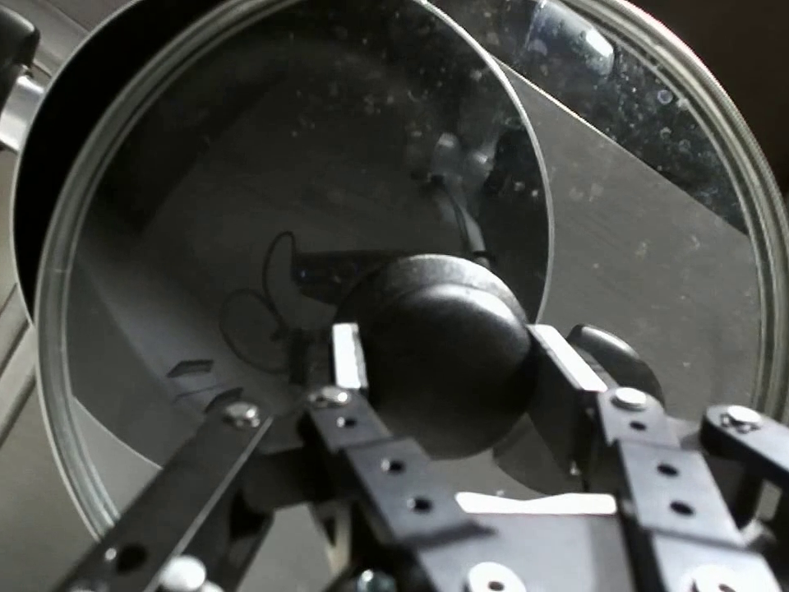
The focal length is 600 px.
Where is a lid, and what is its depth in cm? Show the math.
Pixel: (344, 134)
Opposite edges: (39, 287), (766, 165)
Apparent size = sqrt((766 - 39)^2 + (287 - 165)^2) = 737 px
Actual size: about 24.4 cm
Distance from the camera = focal length * actual size / apparent size = 600 * 24.4 / 737 = 19.9 cm
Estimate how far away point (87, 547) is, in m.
0.440
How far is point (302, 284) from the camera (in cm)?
21.4
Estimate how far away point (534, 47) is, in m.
0.212
